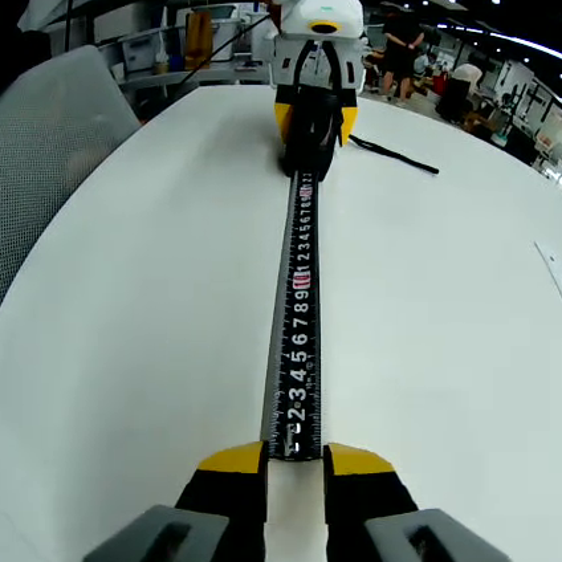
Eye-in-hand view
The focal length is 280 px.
The tape measure is approximately 2.6cm in width.
